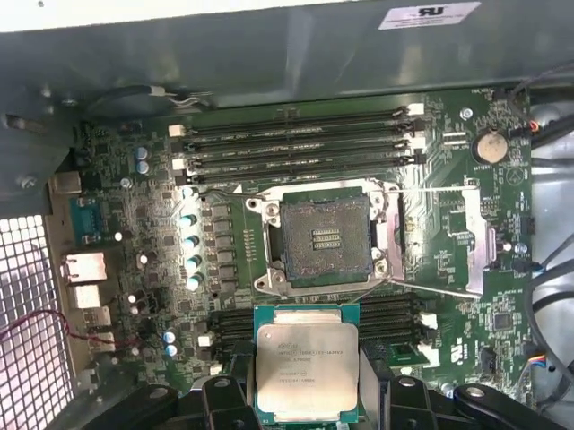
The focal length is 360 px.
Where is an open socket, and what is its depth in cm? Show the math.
Location: (325, 239)
Endpoints: (370, 178), (370, 288)
Apparent size = 288 − 178 = 110 px
True size ≈ 7.6 cm
Depth = focal length × true size / apparent size = 360 × 7.6 / 110 = 24.9 cm
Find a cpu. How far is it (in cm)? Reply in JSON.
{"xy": [308, 364], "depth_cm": 14.5}
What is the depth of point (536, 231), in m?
0.258
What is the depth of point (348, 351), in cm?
14.5
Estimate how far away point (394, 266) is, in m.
0.233
